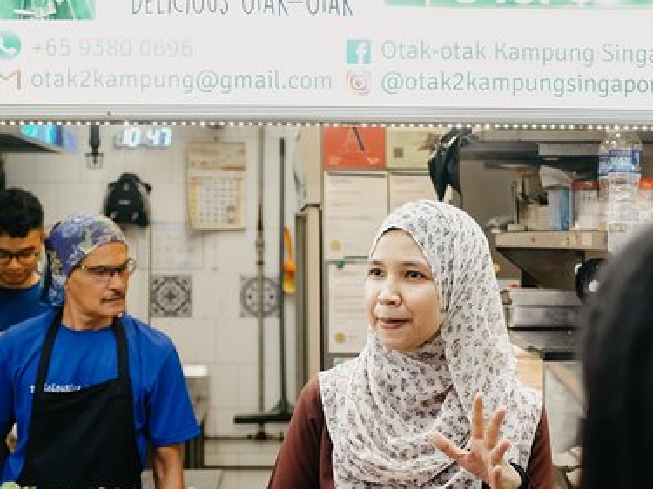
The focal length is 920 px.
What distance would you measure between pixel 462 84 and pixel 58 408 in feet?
5.66

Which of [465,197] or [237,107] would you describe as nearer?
[237,107]

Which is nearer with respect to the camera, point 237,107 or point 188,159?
point 237,107

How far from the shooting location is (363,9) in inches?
68.2

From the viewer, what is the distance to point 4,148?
5.15 meters

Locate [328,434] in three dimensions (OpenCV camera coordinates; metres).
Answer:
(0.00, 0.43, 2.07)

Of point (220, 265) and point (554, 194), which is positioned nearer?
point (554, 194)

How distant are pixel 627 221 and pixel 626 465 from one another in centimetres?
167

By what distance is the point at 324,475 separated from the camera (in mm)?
2047

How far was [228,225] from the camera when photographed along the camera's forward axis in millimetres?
6393

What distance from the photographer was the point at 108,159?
6401 mm

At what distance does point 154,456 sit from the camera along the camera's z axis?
9.79ft

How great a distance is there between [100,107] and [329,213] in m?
3.29

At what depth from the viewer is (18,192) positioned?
4013 mm

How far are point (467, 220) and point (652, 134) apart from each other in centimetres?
89

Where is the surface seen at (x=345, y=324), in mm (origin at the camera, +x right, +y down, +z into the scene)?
(102, 429, 4902)

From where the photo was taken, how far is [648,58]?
1.79 metres

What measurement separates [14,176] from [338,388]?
194 inches

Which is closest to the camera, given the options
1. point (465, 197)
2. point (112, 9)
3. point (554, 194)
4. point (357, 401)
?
point (112, 9)

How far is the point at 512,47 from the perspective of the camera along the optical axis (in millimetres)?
1769

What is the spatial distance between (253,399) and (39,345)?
364 centimetres

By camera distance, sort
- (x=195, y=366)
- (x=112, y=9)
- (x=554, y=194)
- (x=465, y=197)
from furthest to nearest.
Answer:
(x=195, y=366), (x=465, y=197), (x=554, y=194), (x=112, y=9)

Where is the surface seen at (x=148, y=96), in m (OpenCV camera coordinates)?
(-0.33, -0.28, 1.73)
